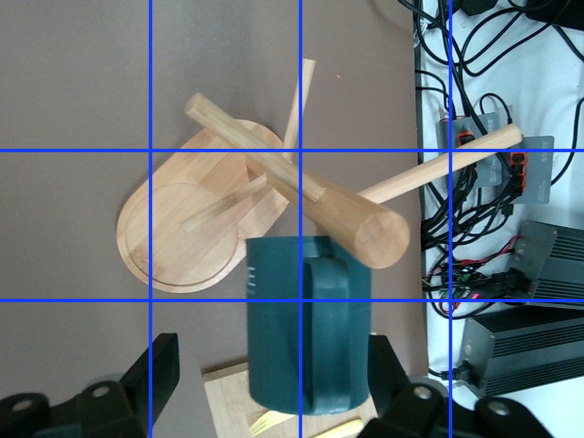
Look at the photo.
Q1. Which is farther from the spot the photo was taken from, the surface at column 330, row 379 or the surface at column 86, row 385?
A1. The surface at column 86, row 385

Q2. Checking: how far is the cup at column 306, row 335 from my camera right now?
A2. 18.6 cm

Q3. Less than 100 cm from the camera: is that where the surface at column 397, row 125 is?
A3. Yes

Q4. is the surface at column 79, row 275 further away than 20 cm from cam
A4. Yes

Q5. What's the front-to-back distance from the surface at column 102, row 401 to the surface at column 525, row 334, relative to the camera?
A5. 44.0 cm

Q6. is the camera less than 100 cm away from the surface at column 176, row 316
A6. Yes

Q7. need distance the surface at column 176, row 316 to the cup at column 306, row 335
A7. 29.6 cm

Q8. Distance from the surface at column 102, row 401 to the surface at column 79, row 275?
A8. 34.0 cm

